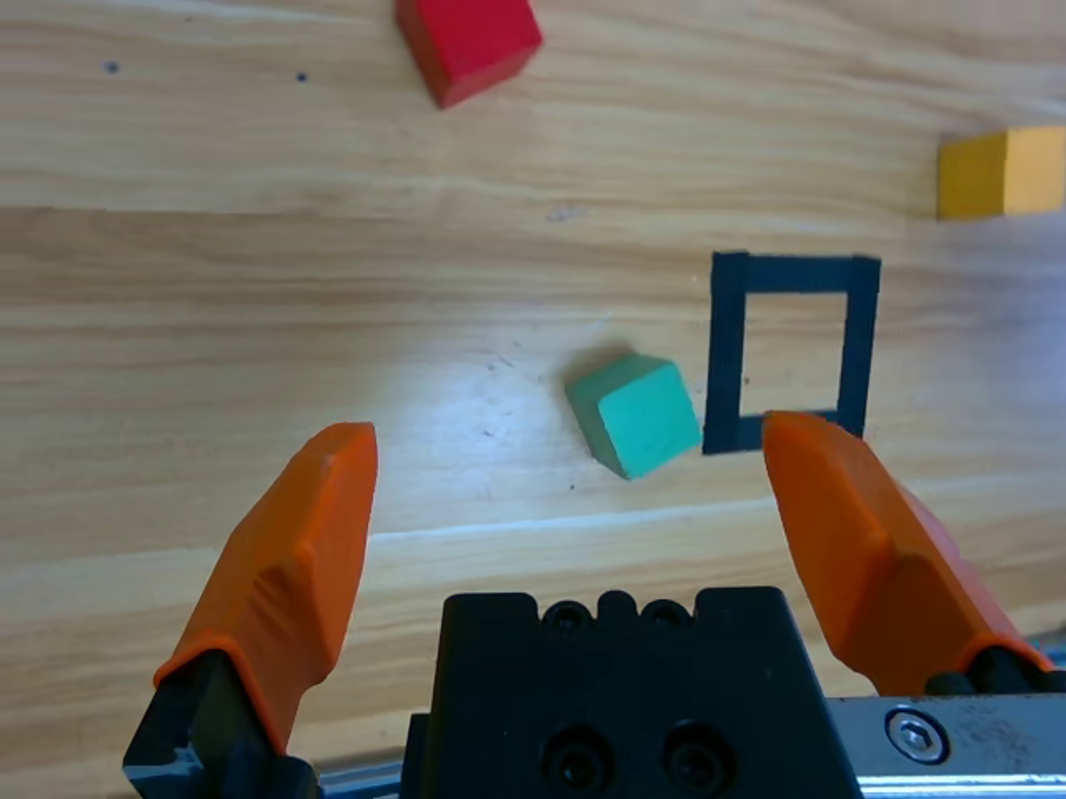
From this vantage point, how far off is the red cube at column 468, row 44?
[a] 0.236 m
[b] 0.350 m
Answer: [a]
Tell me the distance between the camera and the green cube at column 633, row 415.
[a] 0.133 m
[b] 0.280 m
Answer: [b]
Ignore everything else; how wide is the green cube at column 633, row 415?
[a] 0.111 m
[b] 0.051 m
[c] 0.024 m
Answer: [b]
